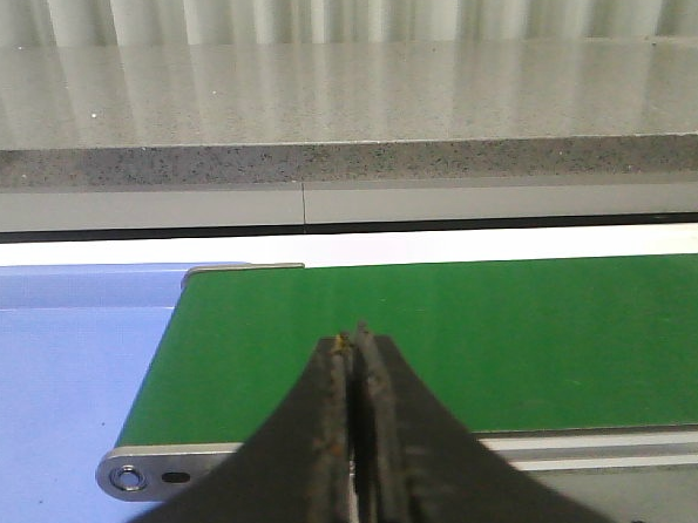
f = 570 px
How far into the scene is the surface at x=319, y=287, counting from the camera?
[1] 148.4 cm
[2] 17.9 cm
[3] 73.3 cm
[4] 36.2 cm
4
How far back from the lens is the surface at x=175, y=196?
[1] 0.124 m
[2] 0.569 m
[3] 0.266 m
2
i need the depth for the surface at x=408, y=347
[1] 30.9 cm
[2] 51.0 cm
1
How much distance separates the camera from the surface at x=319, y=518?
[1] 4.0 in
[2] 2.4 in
2
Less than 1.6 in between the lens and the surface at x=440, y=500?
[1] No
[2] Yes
1
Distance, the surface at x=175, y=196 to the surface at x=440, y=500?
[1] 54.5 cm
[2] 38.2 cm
1
